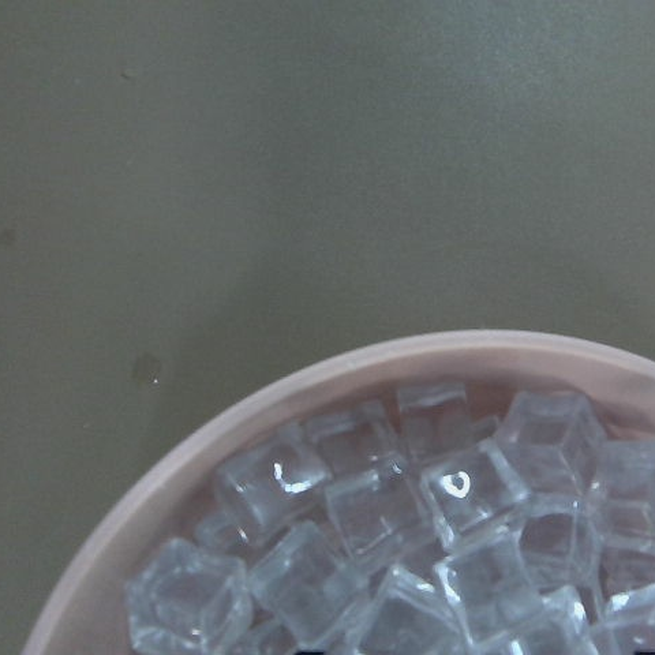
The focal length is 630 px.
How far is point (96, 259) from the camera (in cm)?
22.2
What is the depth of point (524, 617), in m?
0.17
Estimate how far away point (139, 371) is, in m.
0.22
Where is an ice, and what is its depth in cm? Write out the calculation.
Position in the image: (190, 603)
Edges: (126, 597), (249, 597)
Apparent size = 249 - 126 = 123 px
Physical size ≈ 3.0 cm
Depth = focal length × physical size / apparent size = 630 × 3.0 / 123 = 15.4 cm
